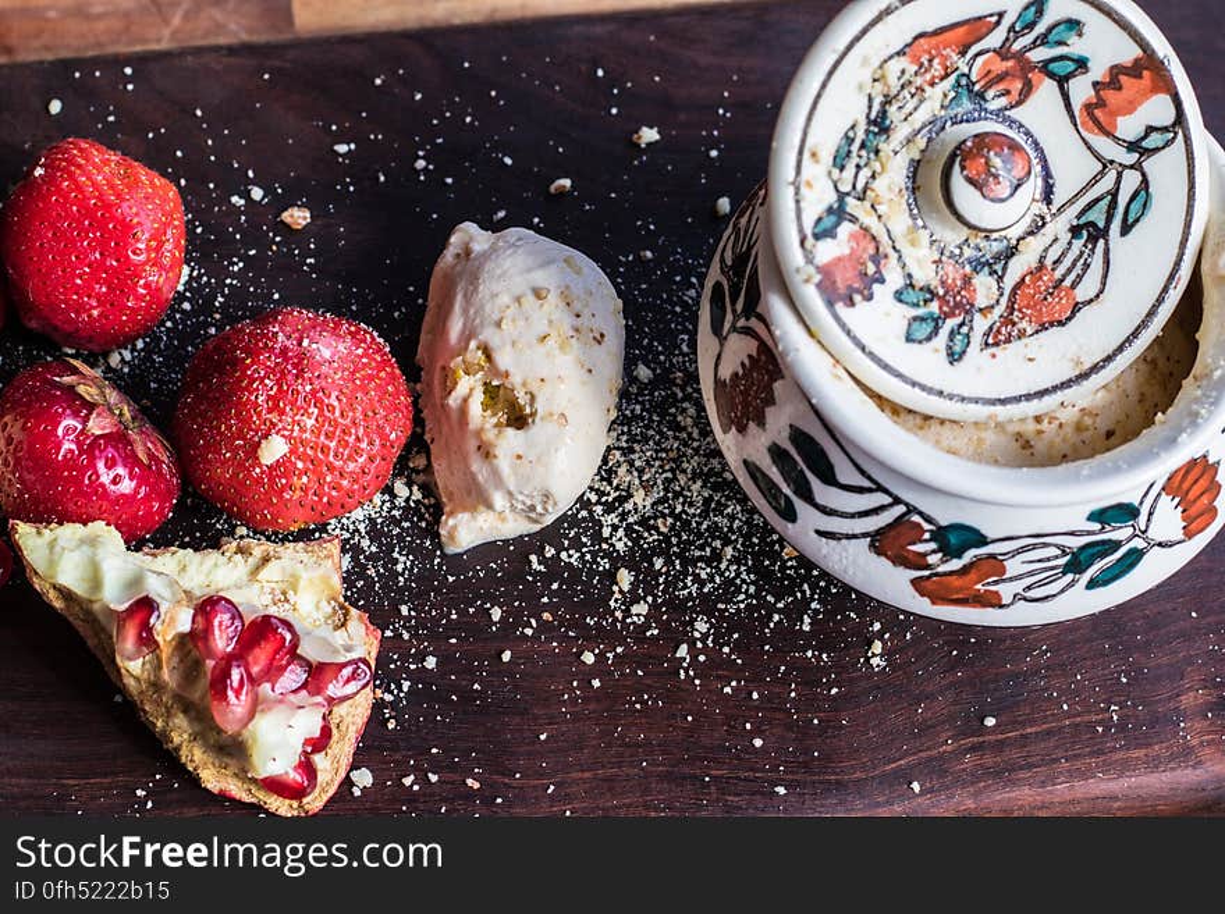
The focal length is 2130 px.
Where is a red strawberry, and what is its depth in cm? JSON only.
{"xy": [291, 419], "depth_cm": 35.8}
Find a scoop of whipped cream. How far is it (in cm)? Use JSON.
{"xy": [517, 379], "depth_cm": 36.3}
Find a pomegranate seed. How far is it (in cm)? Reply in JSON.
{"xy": [231, 693], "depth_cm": 34.6}
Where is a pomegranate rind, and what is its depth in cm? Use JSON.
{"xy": [198, 719], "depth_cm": 36.0}
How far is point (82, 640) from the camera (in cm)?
37.1
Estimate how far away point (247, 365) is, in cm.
35.9
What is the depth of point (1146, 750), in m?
0.38
